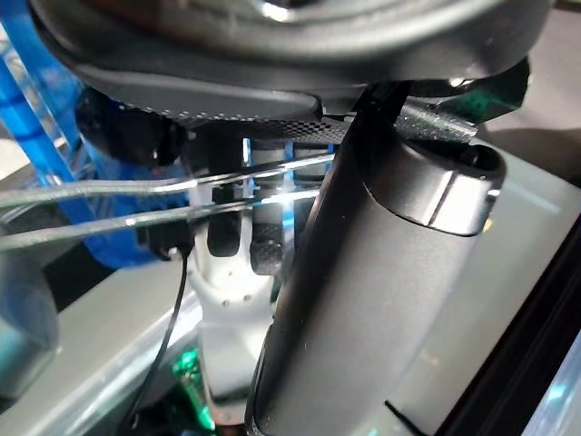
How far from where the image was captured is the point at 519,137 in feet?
3.279

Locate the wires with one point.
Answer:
[136, 188]
